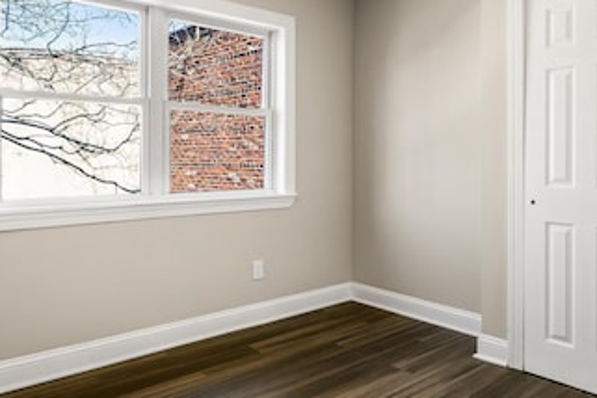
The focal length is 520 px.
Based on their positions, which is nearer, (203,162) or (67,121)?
(67,121)

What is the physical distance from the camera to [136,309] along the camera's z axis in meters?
3.27

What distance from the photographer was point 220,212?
3.63m

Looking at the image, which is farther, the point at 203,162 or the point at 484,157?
the point at 203,162

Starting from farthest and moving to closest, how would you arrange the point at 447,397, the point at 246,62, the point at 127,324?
the point at 246,62, the point at 127,324, the point at 447,397

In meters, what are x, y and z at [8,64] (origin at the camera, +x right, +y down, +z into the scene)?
(-1.57, -0.74, 2.84)

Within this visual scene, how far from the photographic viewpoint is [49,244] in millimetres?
2930

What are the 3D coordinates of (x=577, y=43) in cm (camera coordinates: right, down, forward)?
(147, -82, 262)

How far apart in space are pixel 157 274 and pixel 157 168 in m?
0.67

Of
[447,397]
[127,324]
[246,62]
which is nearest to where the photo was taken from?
[447,397]

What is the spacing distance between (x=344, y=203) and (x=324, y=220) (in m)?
0.27

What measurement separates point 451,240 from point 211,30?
2.26m

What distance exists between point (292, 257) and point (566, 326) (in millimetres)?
1948

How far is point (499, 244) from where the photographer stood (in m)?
3.04

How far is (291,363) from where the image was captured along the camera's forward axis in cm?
312

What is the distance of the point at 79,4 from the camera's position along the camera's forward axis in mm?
3049

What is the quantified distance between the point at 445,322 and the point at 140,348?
204cm

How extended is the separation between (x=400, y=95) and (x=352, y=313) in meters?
1.71

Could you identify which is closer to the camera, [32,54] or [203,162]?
[32,54]

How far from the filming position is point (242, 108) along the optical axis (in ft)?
12.6

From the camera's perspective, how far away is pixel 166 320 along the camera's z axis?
134 inches

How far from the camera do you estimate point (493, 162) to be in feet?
9.93

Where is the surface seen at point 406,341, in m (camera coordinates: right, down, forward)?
(0.71, 0.91, 3.45)
